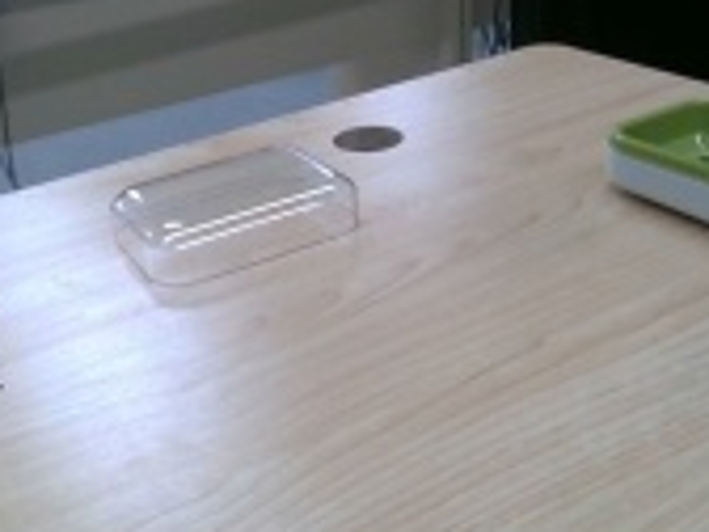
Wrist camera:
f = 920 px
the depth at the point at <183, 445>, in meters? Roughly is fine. 0.38 m.
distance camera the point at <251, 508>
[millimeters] 345 mm.
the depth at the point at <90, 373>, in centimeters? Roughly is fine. 43 cm.
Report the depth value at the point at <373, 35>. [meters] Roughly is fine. 1.67 m.
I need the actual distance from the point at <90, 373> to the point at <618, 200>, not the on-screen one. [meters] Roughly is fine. 0.31 m.
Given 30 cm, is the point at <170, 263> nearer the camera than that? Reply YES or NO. NO.
